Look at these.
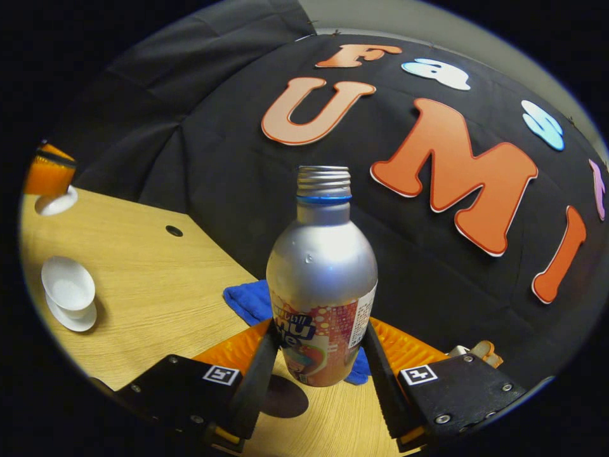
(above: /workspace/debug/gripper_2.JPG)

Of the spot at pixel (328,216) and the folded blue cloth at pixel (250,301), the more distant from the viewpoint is the folded blue cloth at pixel (250,301).
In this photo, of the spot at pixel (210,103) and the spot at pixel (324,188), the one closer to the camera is the spot at pixel (324,188).
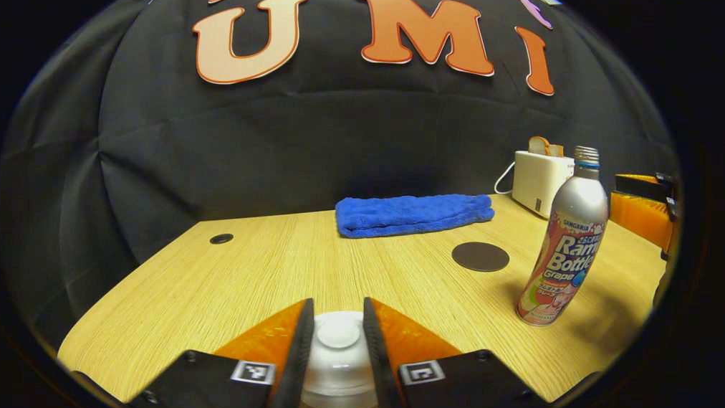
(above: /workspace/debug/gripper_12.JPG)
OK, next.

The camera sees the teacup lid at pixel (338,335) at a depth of 10.3 cm.
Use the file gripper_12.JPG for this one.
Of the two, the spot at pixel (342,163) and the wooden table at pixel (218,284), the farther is the spot at pixel (342,163).
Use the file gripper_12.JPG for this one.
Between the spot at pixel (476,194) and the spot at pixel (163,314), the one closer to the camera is the spot at pixel (163,314).
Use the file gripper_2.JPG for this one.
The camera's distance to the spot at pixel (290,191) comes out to 49.1 cm.
